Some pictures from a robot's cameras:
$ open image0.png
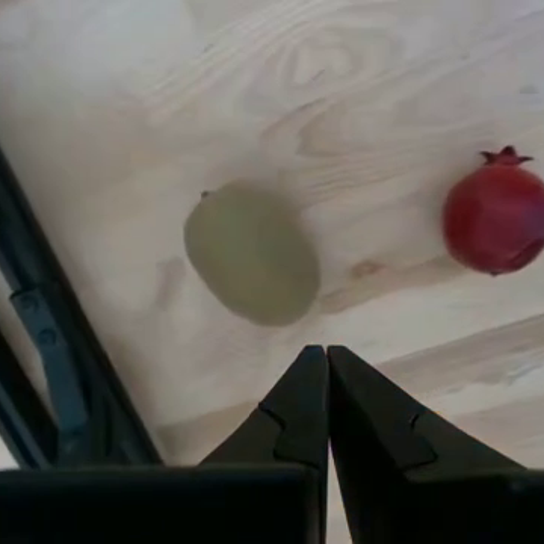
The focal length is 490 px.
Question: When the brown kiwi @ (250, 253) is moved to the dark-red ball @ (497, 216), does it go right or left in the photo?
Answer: right

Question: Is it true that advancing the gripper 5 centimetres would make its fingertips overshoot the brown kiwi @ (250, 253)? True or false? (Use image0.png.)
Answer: false

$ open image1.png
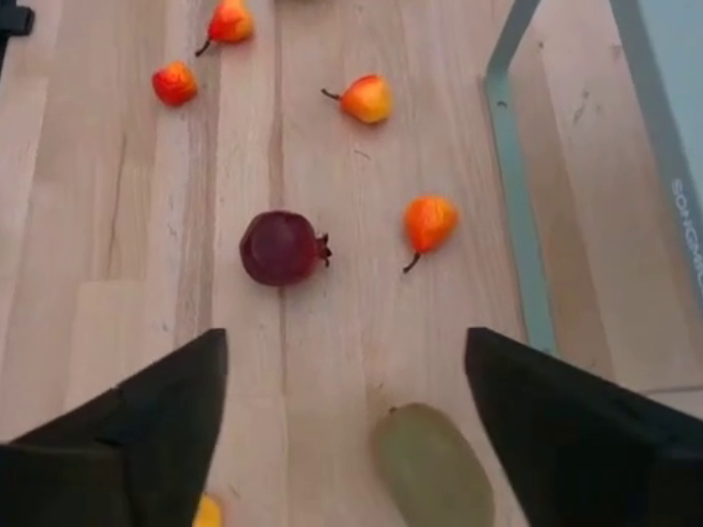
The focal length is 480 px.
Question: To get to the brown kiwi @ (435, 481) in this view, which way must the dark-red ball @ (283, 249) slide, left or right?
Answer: right

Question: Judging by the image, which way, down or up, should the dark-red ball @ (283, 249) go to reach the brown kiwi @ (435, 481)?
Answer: down

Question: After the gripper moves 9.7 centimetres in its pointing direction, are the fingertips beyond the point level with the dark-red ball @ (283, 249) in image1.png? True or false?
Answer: false

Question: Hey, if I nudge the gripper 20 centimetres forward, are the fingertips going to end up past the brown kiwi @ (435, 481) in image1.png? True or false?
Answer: true

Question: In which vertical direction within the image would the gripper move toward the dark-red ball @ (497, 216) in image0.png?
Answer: up

